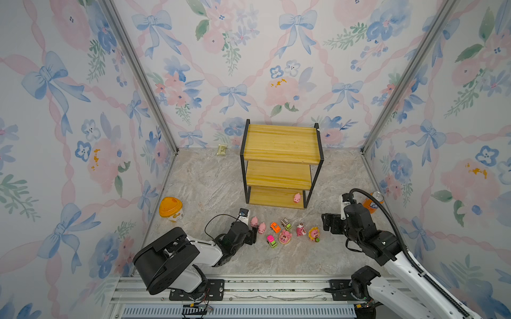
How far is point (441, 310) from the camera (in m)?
0.432
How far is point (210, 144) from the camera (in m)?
1.231
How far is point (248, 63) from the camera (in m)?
0.885
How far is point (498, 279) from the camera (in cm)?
56.5
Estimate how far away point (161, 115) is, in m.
1.052
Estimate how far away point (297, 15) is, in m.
0.747
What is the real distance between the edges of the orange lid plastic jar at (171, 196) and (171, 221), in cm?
11.0
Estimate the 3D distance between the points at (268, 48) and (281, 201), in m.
0.688
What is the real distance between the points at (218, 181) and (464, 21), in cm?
115.1
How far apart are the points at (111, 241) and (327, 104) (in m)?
1.123
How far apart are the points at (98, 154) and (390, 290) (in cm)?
101.3
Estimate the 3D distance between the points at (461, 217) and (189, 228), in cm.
103.3
